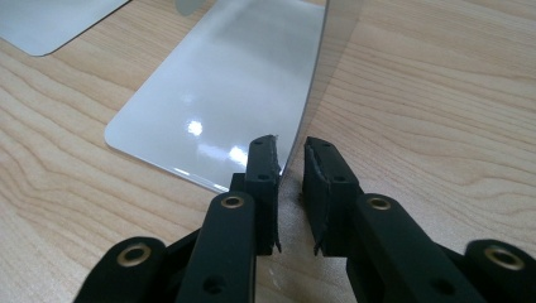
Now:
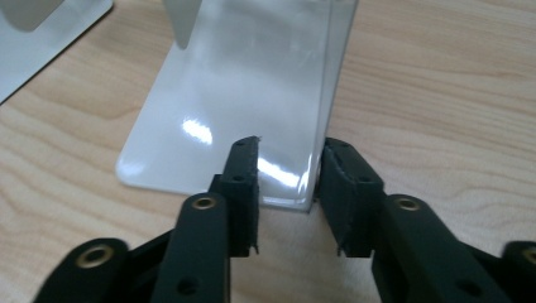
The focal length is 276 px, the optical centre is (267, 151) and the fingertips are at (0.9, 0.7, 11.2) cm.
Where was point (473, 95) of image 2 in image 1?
[489, 94]
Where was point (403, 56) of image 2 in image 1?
[423, 54]
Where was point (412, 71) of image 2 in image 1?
[432, 68]
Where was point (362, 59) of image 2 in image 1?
[383, 54]
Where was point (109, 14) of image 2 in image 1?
out of view
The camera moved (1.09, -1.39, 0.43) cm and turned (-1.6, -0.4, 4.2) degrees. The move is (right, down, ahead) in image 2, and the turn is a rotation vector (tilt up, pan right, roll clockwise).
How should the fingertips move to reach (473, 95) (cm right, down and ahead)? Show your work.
In image 1: (489, 94)
Lens distortion: small
Without the rotation = (489, 94) rotated by (1.6, 0.4, -4.2) degrees = (489, 69)
Parallax in y = 69 - 95 = -26 px
Pixels from centre = 69 - 151 = -82 px
Depth = (focal length × move down - pixels from centre × move ahead) / parallax = (276 × (-1.39) - (-82) × 0.43) / (-26) = (-383.64 - (-35.26)) / (-26) = -348.38 / (-26) = 13.4 cm
Right of the camera = (x - centre x) × depth / focal length = (473 - 267) × 13.4 / 276 = 10.0 cm
Down from the camera = (y - centre y) × depth / focal length = (95 - 151) × 13.4 / 276 = -2.7 cm
Offset = (right, down, depth) - fingertips = (10.0, -2.7, 13.4) - (0.9, 0.7, 11.2) = (9.1, -3.4, 2.2) cm
Is that point where the fingertips would close? no
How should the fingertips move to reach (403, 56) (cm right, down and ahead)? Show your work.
In image 1: (423, 54)
Lens distortion: small
Without the rotation = (423, 54) rotated by (1.6, 0.4, -4.2) degrees = (419, 33)
Parallax in y = 33 - 56 = -23 px
Pixels from centre = 33 - 151 = -118 px
Depth = (focal length × move down - pixels from centre × move ahead) / parallax = (276 × (-1.39) - (-118) × 0.43) / (-23) = (-383.64 - (-50.74)) / (-23) = -332.9 / (-23) = 14.5 cm
Right of the camera = (x - centre x) × depth / focal length = (403 - 267) × 14.5 / 276 = 7.1 cm
Down from the camera = (y - centre y) × depth / focal length = (56 - 151) × 14.5 / 276 = -5.0 cm
Offset = (right, down, depth) - fingertips = (7.1, -5.0, 14.5) - (0.9, 0.7, 11.2) = (6.2, -5.7, 3.3) cm
Is that point where the fingertips would close? no
